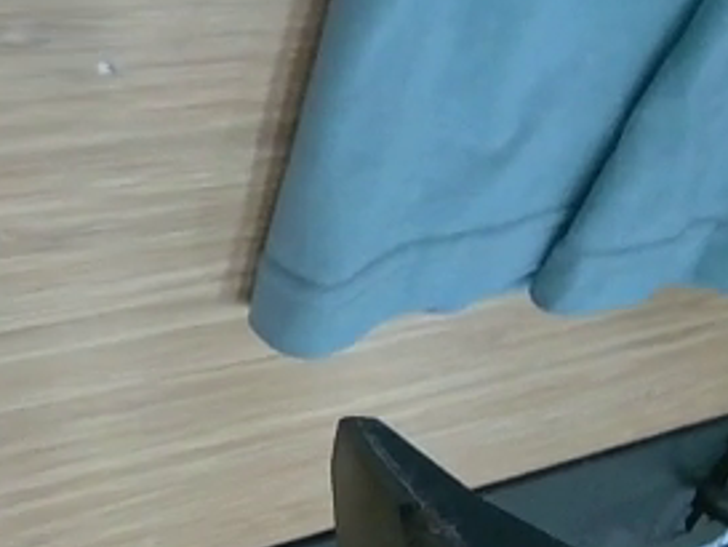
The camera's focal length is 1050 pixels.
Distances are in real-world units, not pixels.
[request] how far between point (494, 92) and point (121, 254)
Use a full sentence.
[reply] Measured in 3D, the distance from point (494, 92) to point (121, 254) is 9.9 cm.
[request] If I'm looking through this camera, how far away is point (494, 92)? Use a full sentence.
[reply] The distance from the camera to point (494, 92) is 26.5 cm.
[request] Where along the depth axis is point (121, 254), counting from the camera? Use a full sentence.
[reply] In this image, the depth of point (121, 254) is roughly 23.7 cm.
